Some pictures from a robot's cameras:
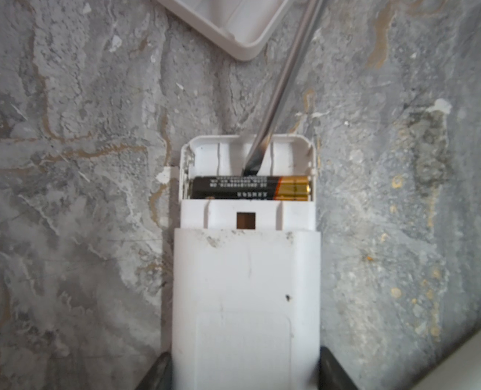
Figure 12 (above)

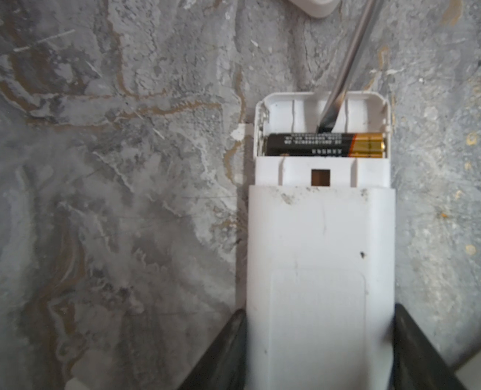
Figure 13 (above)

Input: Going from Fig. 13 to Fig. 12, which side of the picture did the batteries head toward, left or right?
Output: Left
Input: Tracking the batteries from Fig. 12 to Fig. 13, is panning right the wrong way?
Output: No
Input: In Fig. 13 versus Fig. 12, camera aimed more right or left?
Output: Left
